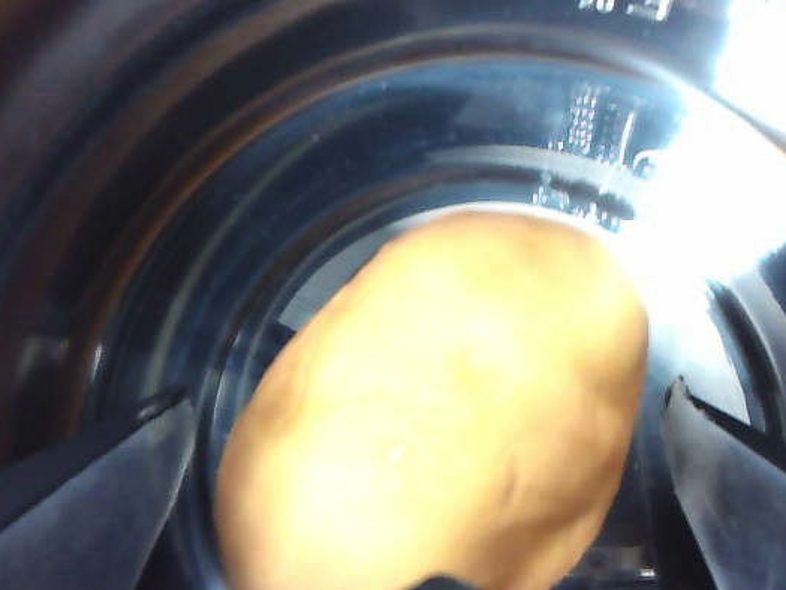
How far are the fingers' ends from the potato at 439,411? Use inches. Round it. Approximately 2 inches
